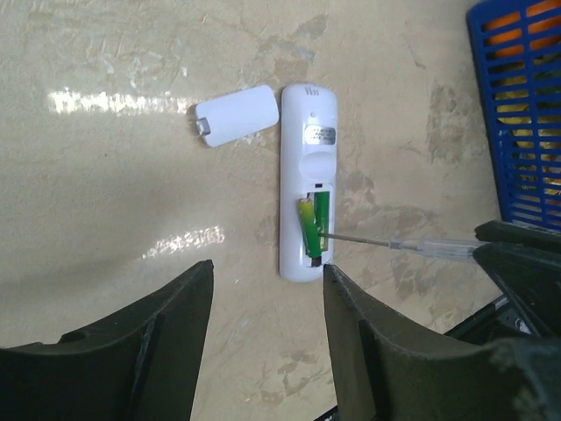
**Question:** What about the green battery at [307, 212], within 200 millimeters of the jaw tips? Format: JSON
**Answer:** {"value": true}

**Question:** Align with the basket at [514, 34]: left or right? Format: JSON
**Answer:** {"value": "right"}

**Question:** Approach-axis distance from fingertips to the basket at [514, 34], please. Report lengths in mm. Format: JSON
**Answer:** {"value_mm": 267}

